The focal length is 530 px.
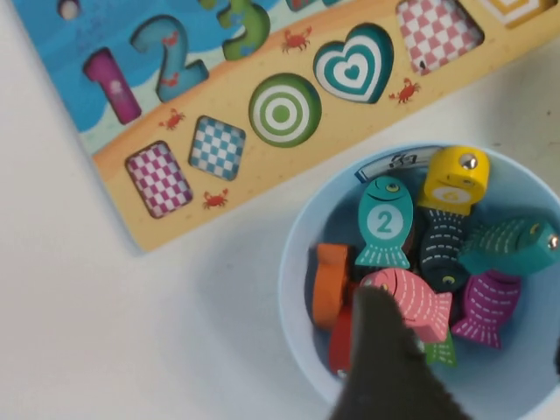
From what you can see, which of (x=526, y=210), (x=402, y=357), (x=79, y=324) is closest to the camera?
(x=402, y=357)

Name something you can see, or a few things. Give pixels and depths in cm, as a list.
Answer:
- bowl (293, 262): 22.5 cm
- yellow fish (455, 175): 20.5 cm

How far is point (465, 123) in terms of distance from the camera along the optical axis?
9.97 inches

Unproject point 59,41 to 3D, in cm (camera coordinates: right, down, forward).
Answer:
(-11.4, -8.9, 27.5)

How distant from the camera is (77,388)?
27.9 centimetres

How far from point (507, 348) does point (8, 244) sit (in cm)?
25.2

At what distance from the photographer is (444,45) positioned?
9.95 inches

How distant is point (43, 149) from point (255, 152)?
11.4 centimetres

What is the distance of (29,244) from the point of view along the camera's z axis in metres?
0.283

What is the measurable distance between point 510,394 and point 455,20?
0.168 meters

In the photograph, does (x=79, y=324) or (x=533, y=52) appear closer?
(x=533, y=52)

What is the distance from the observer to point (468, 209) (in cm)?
23.0

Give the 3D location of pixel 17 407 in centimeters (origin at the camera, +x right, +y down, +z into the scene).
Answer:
(-14.0, 10.2, 28.4)

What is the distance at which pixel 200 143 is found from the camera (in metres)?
0.267

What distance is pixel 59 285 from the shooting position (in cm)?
28.1

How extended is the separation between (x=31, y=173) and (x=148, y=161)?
0.215ft

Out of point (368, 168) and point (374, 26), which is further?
point (374, 26)

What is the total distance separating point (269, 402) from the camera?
26.6cm
